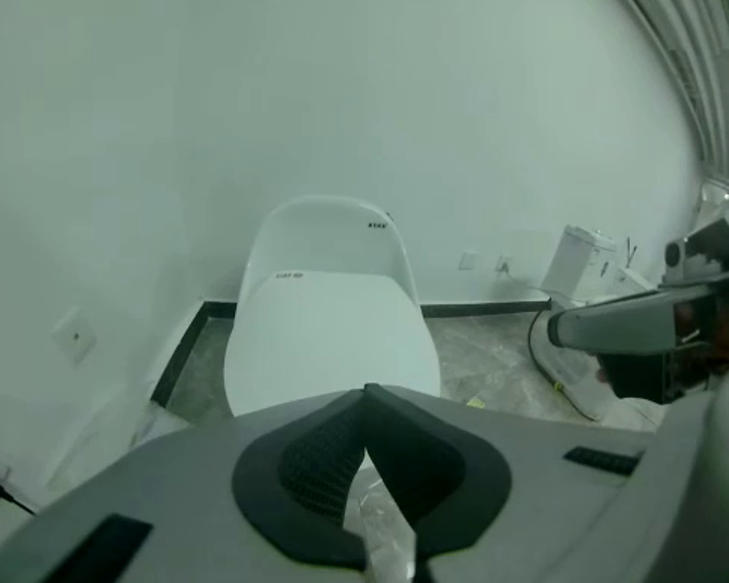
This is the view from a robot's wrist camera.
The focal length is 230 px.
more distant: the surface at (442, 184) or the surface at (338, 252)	the surface at (442, 184)
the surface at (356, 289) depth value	47.4 centimeters
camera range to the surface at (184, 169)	59.7 centimeters
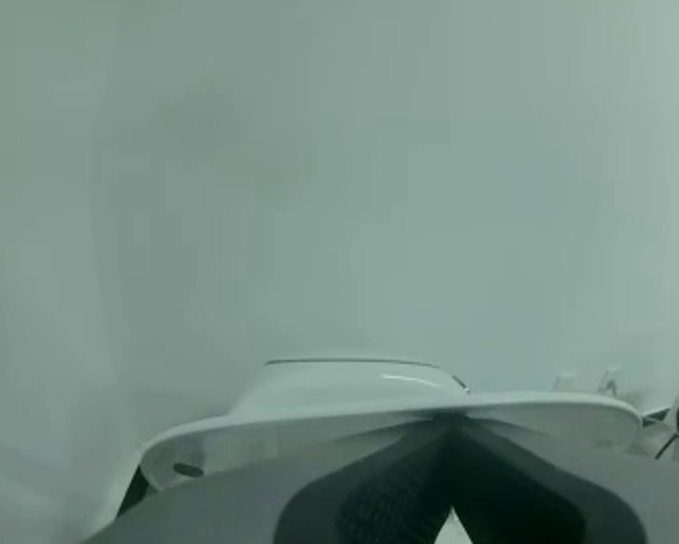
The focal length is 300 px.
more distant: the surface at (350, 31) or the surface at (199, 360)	the surface at (199, 360)
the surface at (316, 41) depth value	48.1 centimeters
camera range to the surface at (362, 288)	61.0 centimeters
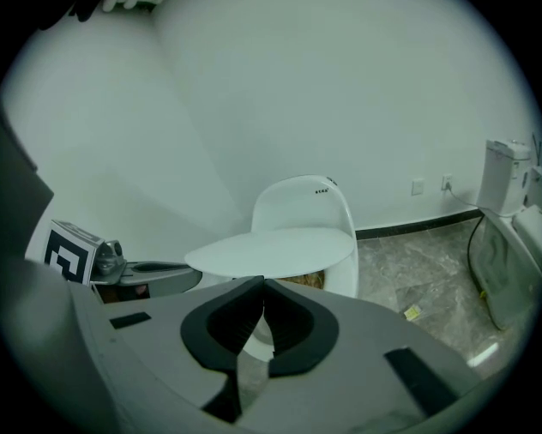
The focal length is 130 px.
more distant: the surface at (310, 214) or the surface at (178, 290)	the surface at (310, 214)
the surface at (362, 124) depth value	44.8 centimeters
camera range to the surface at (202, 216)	73.1 centimeters
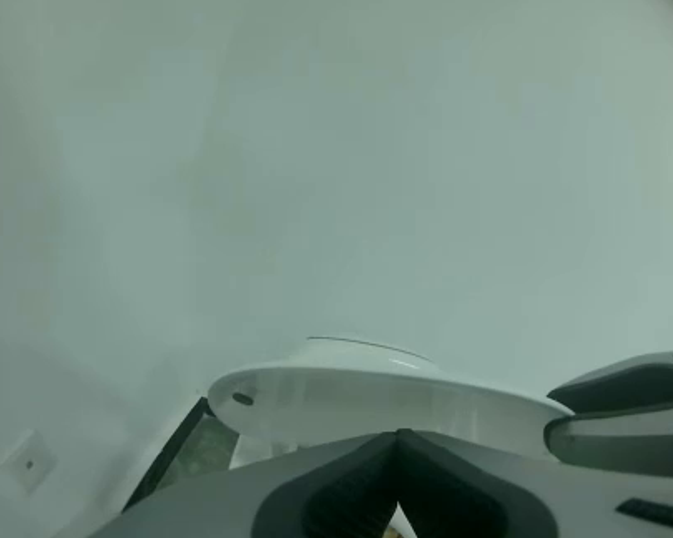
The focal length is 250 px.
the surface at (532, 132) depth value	48.3 centimeters
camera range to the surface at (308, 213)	61.8 centimeters
